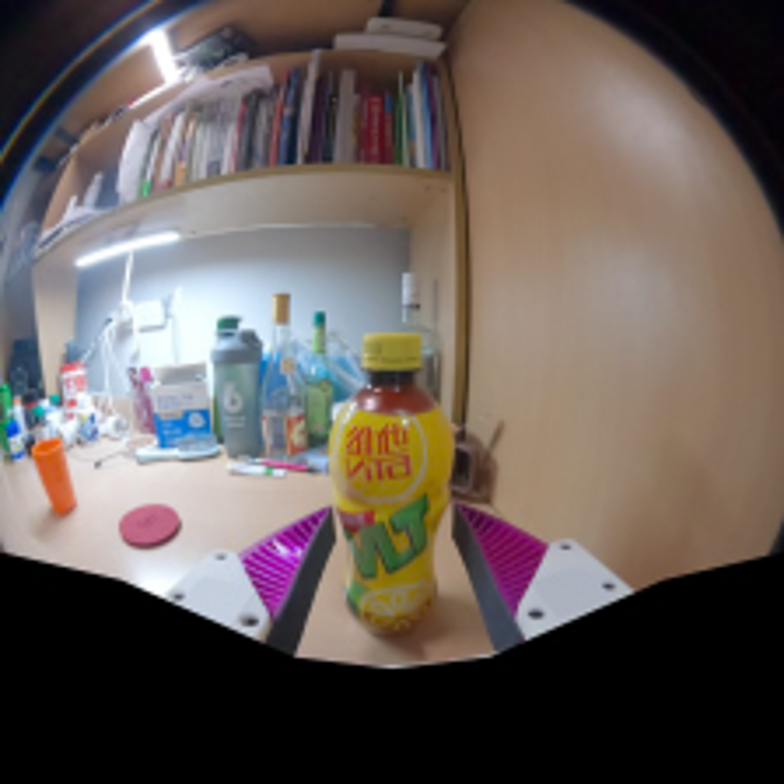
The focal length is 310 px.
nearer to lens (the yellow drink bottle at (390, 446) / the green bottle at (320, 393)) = the yellow drink bottle
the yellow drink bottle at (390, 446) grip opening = 6 cm
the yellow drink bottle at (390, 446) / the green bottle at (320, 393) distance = 41 cm
